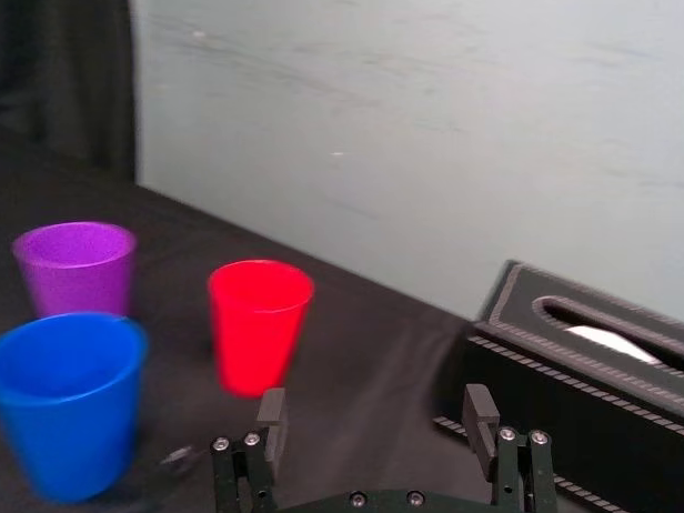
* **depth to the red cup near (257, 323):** 10.4 inches
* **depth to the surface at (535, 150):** 25.2 inches
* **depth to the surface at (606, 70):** 22.6 inches
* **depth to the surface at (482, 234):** 28.2 inches
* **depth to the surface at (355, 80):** 28.4 inches
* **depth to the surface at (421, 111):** 27.3 inches
